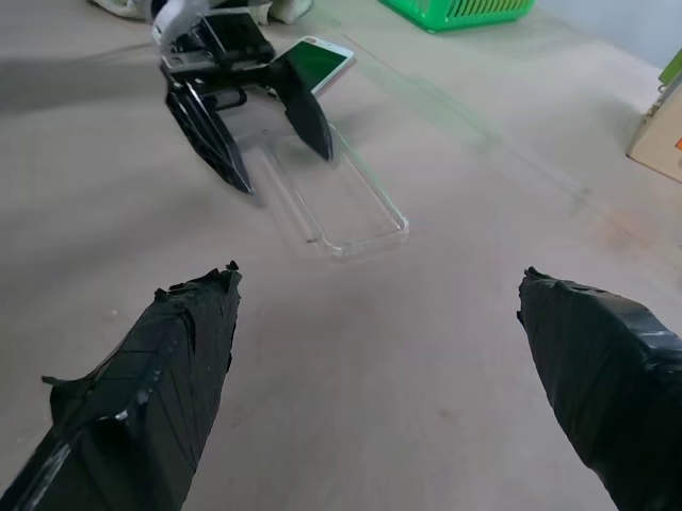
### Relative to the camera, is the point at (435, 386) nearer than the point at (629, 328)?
no

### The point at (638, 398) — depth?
6.1 cm

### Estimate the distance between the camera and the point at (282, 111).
31.4 cm

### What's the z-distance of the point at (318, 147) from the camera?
28.8 cm

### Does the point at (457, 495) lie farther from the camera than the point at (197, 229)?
no

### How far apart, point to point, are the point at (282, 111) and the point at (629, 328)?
28.9 cm

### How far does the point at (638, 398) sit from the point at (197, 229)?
20.8 cm

